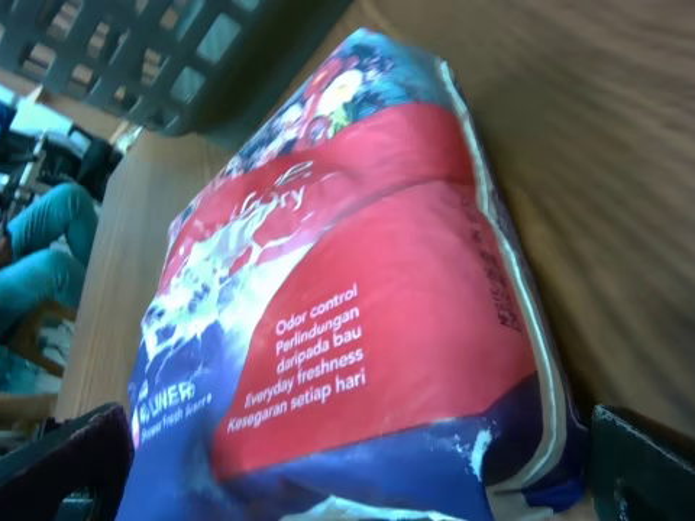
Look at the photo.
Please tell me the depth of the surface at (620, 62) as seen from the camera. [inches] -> About 5.3 inches from the camera.
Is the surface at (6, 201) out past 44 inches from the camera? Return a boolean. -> true
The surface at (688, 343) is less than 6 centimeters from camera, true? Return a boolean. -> false
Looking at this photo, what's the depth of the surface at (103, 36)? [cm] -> About 25.6 centimeters.
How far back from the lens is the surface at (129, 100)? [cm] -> 28.8 centimeters, roughly.
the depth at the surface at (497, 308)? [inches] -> That's 3.7 inches.
